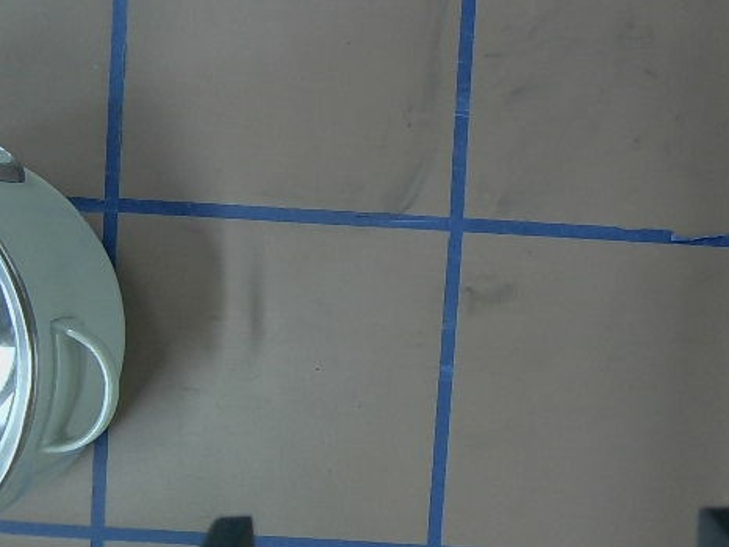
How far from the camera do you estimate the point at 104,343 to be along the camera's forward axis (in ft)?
1.436

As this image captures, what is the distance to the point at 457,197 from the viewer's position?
0.505 metres

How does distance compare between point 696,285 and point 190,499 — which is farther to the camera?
point 190,499

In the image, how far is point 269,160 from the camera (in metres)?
0.513

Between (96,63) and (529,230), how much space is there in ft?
1.065

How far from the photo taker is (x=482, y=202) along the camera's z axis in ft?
1.654

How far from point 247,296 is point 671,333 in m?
0.303

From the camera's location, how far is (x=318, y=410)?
0.525 metres

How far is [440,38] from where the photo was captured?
0.497 m

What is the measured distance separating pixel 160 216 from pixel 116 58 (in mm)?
114

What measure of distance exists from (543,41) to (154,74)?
27.3 cm

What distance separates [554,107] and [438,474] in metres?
0.275

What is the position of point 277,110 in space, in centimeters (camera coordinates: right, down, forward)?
(-6.0, -11.5, 50.9)

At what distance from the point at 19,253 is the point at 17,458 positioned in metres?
0.110

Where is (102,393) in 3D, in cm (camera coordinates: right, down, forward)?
(-15.8, 7.2, 45.4)

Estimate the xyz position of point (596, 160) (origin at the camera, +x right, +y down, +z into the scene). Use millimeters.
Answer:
(163, -80, 496)

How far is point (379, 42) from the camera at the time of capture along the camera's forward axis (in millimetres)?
501

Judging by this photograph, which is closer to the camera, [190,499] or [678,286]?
[678,286]

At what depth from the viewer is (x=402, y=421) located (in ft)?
1.710

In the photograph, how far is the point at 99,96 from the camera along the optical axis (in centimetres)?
51.7

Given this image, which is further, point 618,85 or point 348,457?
point 348,457
